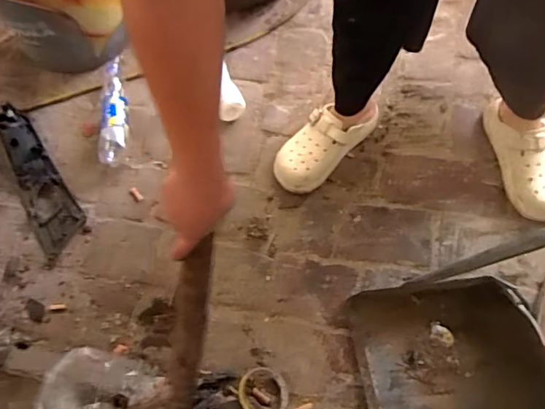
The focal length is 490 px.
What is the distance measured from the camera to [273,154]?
987 millimetres

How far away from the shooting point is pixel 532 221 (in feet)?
2.94

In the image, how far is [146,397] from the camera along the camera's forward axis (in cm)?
80.4

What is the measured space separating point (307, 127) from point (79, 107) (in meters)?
0.50

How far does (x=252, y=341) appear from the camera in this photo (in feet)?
2.81

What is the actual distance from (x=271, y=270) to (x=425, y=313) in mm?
277

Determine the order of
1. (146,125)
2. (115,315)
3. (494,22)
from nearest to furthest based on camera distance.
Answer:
1. (494,22)
2. (115,315)
3. (146,125)

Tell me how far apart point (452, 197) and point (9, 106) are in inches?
35.32

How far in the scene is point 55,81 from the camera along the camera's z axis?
1.12 metres

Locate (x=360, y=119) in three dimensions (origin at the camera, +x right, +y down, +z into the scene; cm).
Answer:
(16.7, -16.3, 92.8)

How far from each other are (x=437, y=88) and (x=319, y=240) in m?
0.42

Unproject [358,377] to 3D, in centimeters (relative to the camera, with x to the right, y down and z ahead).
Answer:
(14.1, 28.1, 81.3)

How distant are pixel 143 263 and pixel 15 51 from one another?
1.853 feet

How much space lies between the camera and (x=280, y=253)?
0.91m

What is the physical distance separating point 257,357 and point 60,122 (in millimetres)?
629

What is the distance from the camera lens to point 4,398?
82.4 centimetres

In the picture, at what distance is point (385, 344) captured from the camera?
827 mm

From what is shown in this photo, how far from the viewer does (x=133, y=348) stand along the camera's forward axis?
0.86 metres

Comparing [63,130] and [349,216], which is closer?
[349,216]

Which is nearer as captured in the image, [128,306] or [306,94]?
[128,306]

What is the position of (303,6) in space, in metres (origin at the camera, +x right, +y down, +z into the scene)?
(0.072, -0.461, 1.128)

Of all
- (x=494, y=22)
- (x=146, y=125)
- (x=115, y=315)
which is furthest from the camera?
(x=146, y=125)

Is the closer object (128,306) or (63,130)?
(128,306)
